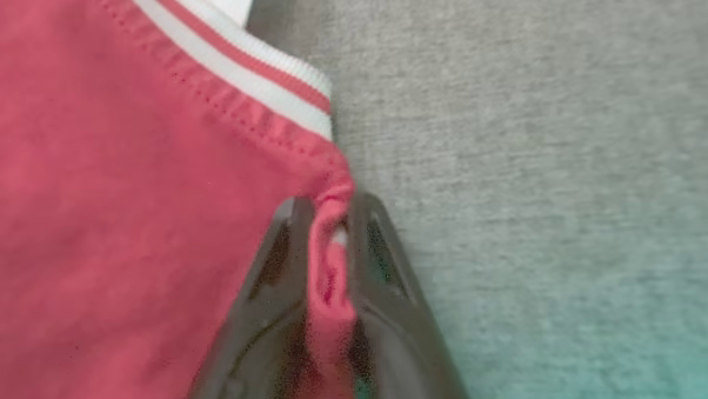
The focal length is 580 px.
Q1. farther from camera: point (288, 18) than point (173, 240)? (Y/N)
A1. Y.

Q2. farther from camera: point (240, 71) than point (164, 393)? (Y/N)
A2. Y.

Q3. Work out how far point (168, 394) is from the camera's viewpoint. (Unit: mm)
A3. Around 83mm.

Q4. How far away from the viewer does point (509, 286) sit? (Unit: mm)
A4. 90mm from the camera.

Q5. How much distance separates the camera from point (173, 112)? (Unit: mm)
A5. It's about 103mm away.

